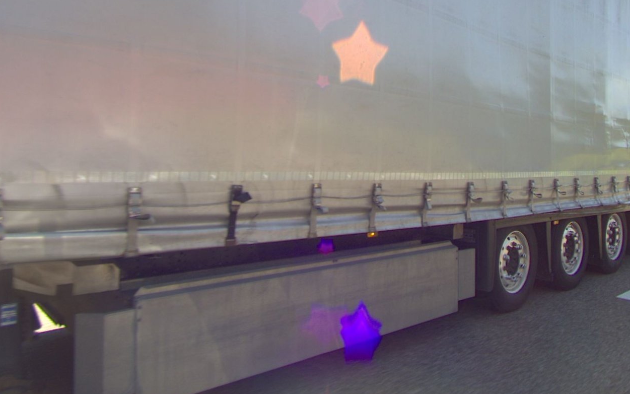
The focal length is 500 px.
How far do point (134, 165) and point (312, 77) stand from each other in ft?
3.92

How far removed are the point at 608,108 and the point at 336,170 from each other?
470 cm

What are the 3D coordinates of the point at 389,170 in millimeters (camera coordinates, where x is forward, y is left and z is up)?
(3370, -500, 173)

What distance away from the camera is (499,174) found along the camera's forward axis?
437cm

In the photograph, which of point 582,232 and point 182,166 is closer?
point 182,166

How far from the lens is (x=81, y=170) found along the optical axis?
7.01 feet

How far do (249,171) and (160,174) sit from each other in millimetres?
483

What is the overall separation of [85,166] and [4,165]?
296 mm

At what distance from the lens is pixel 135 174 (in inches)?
90.3

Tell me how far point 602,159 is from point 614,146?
0.39 m

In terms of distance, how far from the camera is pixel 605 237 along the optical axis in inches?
250

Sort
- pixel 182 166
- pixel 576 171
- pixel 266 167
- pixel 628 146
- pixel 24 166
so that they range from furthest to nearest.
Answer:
1. pixel 628 146
2. pixel 576 171
3. pixel 266 167
4. pixel 182 166
5. pixel 24 166

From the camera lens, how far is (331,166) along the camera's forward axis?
3027 mm

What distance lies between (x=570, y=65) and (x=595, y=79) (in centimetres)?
71

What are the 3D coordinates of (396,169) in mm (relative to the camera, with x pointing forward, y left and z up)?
(3412, -555, 187)

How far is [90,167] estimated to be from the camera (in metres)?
2.16

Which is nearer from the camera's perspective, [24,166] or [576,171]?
[24,166]

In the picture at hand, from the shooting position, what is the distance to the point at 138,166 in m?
2.40

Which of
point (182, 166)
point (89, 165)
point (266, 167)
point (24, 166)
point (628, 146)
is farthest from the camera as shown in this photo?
point (628, 146)

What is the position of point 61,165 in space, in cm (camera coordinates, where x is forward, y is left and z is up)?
(210, 106, 13)

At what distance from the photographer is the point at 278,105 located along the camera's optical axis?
9.82 feet

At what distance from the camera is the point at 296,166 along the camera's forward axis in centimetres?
287

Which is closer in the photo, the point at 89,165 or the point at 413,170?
the point at 89,165
